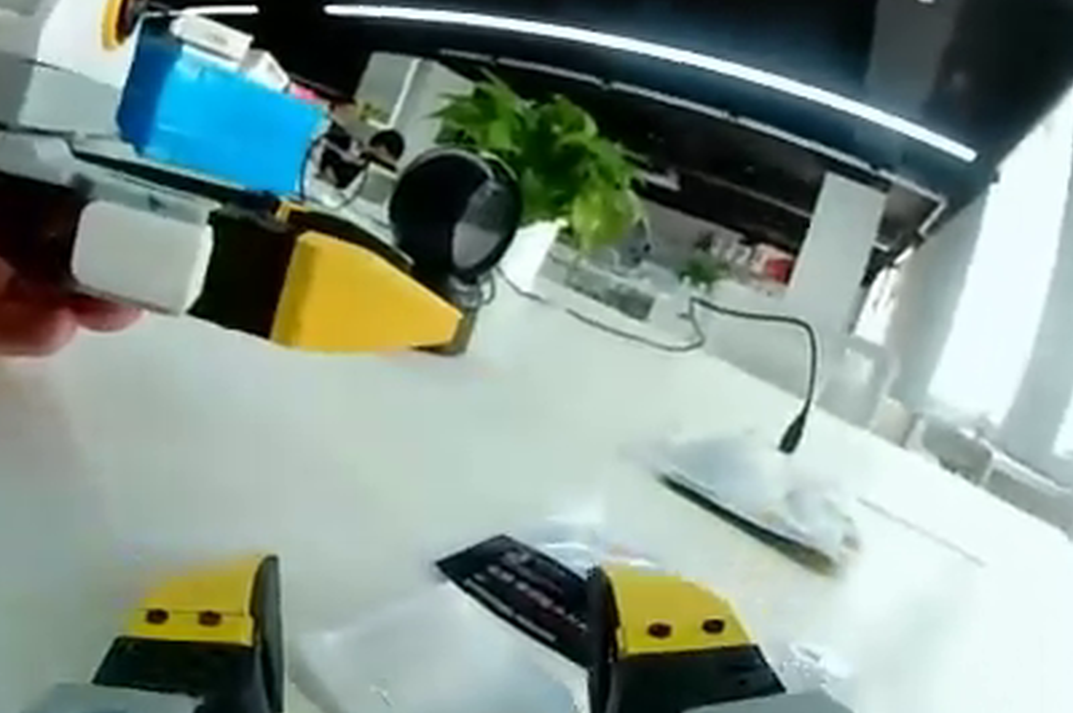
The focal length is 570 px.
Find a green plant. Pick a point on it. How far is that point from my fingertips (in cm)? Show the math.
Where the fingertips would meet: pixel (506, 526), depth ~ 12.8 cm
Green plant: pixel (575, 175), depth ~ 82.4 cm
Forward = object depth - fingertip depth = 82.4 - 12.8 = 69.6 cm
Right of the fingertips ~ 16.2 cm
Down from the fingertips ~ -23.3 cm
Distance = sqrt(forward**2 + right**2 + down**2) = sqrt(69.6**2 + 16.2**2 + (-23.3)**2) = 75.2 cm
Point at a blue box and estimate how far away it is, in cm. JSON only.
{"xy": [194, 113], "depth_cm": 52.7}
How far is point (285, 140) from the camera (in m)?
0.636
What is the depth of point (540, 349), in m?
0.507
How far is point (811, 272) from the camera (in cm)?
460.6
